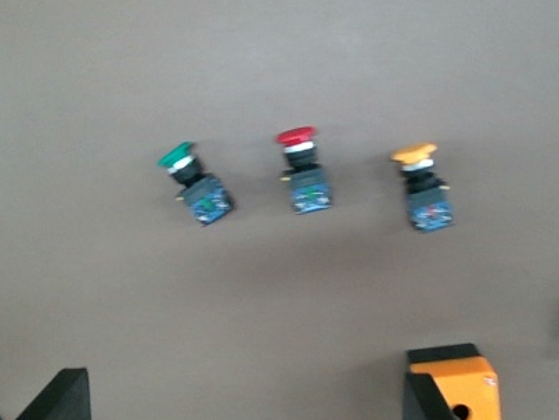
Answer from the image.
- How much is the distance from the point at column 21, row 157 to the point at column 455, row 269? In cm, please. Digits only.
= 45.3
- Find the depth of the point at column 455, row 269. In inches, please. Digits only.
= 21.1
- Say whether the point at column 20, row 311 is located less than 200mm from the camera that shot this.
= Nope
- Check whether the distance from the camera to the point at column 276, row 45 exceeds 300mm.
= Yep
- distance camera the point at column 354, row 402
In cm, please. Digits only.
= 57.2
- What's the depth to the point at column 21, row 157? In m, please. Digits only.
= 0.543
